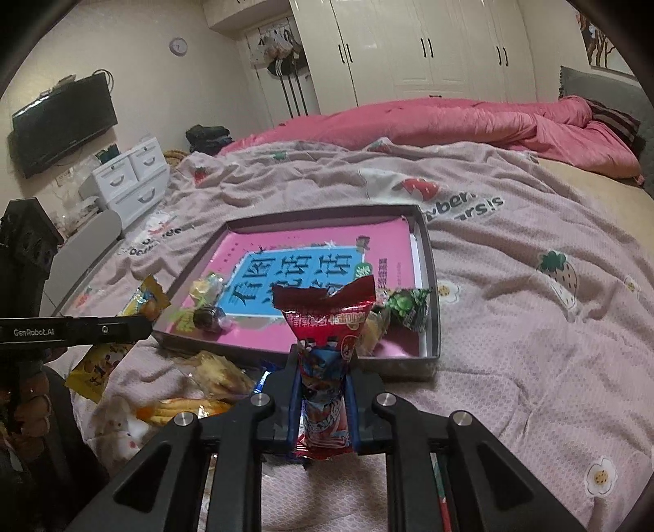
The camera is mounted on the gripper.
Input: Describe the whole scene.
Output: A black gripper is holding a red packet in front of a shallow, dark-rimmed box with a pink and blue inside, which sits on a bed with a pale patterned cover. More wrapped snacks lie in and around the box, and a hand is partly visible at the left edge. Behind the bed are a pink quilt, white wardrobes, a white chest of drawers and a wall-mounted screen.
Input: Estimate depth: the spot at pixel 527,392.
Output: 0.124 meters
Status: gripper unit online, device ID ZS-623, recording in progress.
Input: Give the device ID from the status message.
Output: The device ID is ZS-623.
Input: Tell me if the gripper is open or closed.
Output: The gripper is closed on a red packet.
Input: Compared with the spot at pixel 246,161, is the spot at pixel 313,492 closer to the camera? (Y/N)
Output: Y
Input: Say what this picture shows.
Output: A black gripper holds a red snack packet above a bed, where a shallow box with a pink and blue inside and several other wrapped snacks lie.
Input: Can you see whether the red snack packet at 327,339 or the blanket at 531,327 is farther from the camera?
Output: the blanket
Input: i need the depth for the spot at pixel 379,74
Output: 1.728 meters
